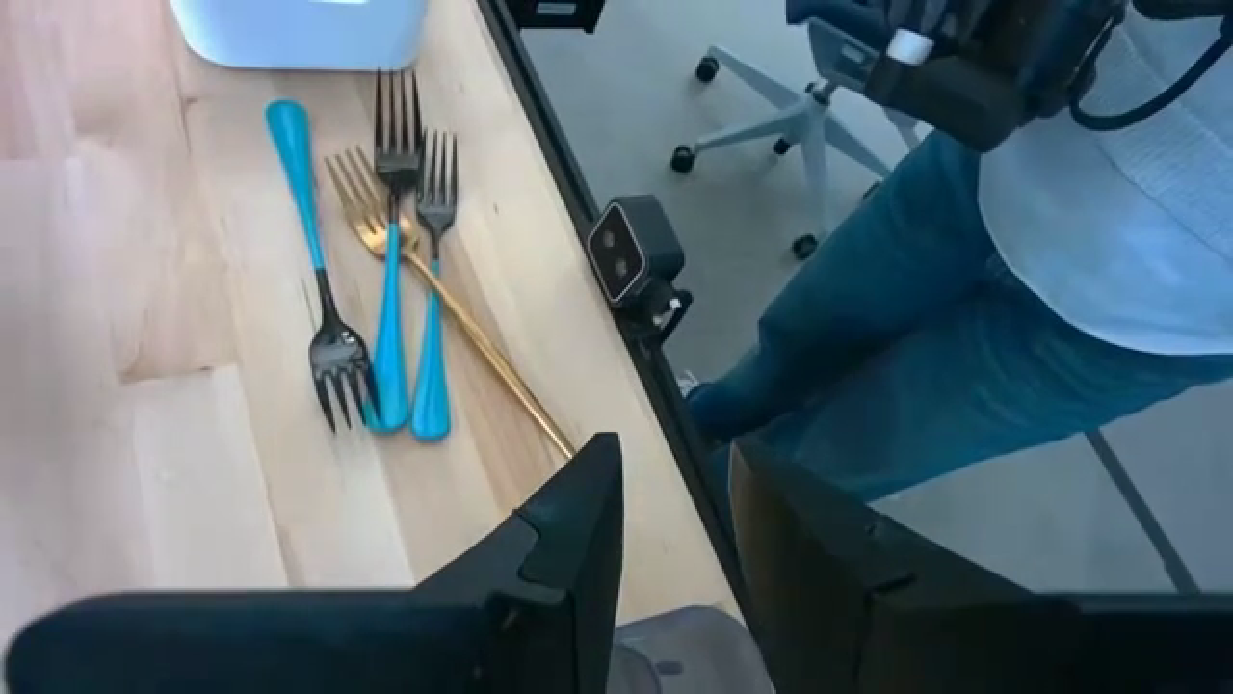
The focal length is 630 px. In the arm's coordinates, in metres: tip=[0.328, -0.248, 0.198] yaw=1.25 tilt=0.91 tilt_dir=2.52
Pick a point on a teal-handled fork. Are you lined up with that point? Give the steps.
Teal-handled fork: pixel (438, 172)
Spot straight below the gripper: (486, 604)
Offset right in the picture ≈ -0.054 m
Offset up in the picture ≈ 0.227 m
Picture right, in the arm's axes = (cos(yaw), sin(yaw)) = (cos(1.25), sin(1.25)) = (0.315, 0.949)
Picture up, in the arm's axes = (-sin(yaw), cos(yaw)) = (-0.949, 0.315)
Move = offset right × picture right + offset up × picture up = -0.054 × (0.315, 0.949) + 0.227 × (-0.949, 0.315) = (-0.232, 0.020) m
Target = tip + move = (0.328, -0.248) + (-0.232, 0.020) = (0.096, -0.228) m
Length of the move = √((-0.232)² + 0.020²) = 0.233 m
Lined up (within 0.02 m)? 0.233 ≥ 0.02, so no
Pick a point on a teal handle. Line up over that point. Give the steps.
Teal handle: pixel (430, 411)
Spot straight below the gripper: (486, 604)
Offset right in the picture ≈ -0.037 m
Offset up in the picture ≈ 0.084 m
Picture right, in the arm's axes = (cos(yaw), sin(yaw)) = (cos(1.25), sin(1.25)) = (0.315, 0.949)
Picture up, in the arm's axes = (-sin(yaw), cos(yaw)) = (-0.949, 0.315)
Move = offset right × picture right + offset up × picture up = -0.037 × (0.315, 0.949) + 0.084 × (-0.949, 0.315) = (-0.091, -0.009) m
Target = tip + move = (0.328, -0.248) + (-0.091, -0.009) = (0.237, -0.257) m
Length of the move = √((-0.091)² + (-0.009)²) = 0.091 m
Already lined up (within 0.02 m)? 0.091 ≥ 0.02, so no
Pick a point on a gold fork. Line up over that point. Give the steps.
Gold fork: pixel (349, 166)
Spot straight below the gripper: (486, 604)
Offset right in the picture ≈ -0.100 m
Offset up in the picture ≈ 0.219 m
Picture right, in the arm's axes = (cos(yaw), sin(yaw)) = (cos(1.25), sin(1.25)) = (0.315, 0.949)
Picture up, in the arm's axes = (-sin(yaw), cos(yaw)) = (-0.949, 0.315)
Move = offset right × picture right + offset up × picture up = -0.100 × (0.315, 0.949) + 0.219 × (-0.949, 0.315) = (-0.239, -0.026) m
Target = tip + move = (0.328, -0.248) + (-0.239, -0.026) = (0.089, -0.274) m
Length of the move = √((-0.239)² + (-0.026)²) = 0.240 m
Already lined up (within 0.02 m)? 0.240 ≥ 0.02, so no
